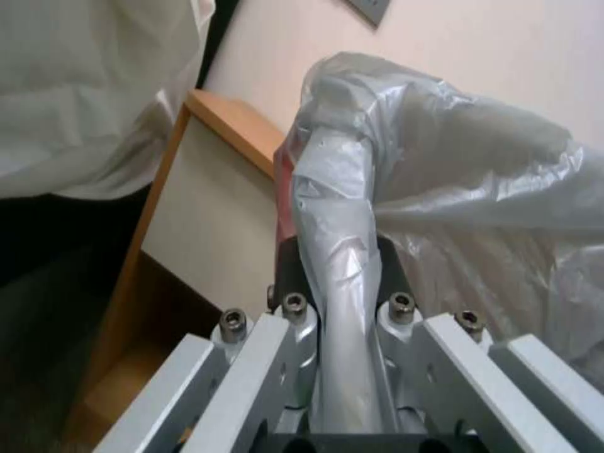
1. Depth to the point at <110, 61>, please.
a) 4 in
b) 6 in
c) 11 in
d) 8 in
d)
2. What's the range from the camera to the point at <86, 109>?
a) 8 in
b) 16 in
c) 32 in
a)
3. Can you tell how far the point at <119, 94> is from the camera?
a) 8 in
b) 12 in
a)
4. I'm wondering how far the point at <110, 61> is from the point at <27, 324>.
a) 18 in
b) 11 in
a)
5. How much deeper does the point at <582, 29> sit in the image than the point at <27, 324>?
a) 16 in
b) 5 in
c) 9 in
b)
